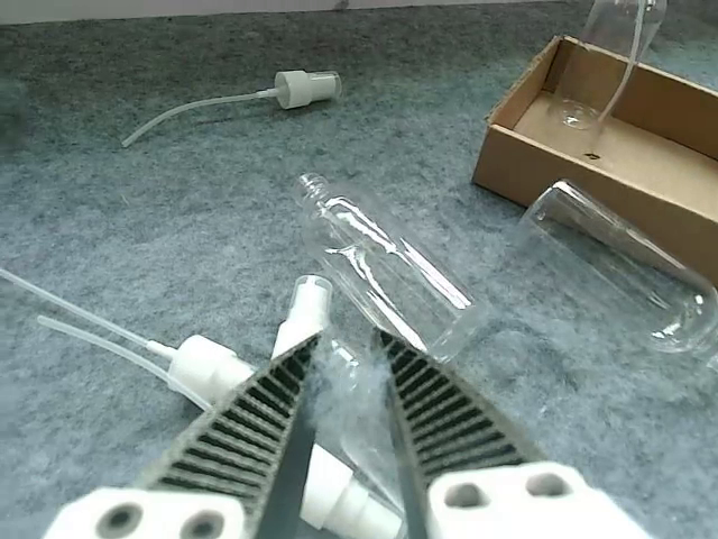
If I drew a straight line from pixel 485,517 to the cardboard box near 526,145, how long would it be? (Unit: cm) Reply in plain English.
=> Measured point to point, pixel 485,517 and the cardboard box near 526,145 are 24.5 cm apart.
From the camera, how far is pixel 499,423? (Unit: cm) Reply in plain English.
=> The z-distance from the camera to pixel 499,423 is 9.3 cm.
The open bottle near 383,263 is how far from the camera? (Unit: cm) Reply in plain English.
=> The open bottle near 383,263 sits 26.2 cm from the camera.
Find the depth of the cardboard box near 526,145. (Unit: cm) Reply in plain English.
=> The depth of the cardboard box near 526,145 is 27.9 cm.
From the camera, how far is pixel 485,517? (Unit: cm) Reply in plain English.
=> The photo places pixel 485,517 at a depth of 7.0 cm.
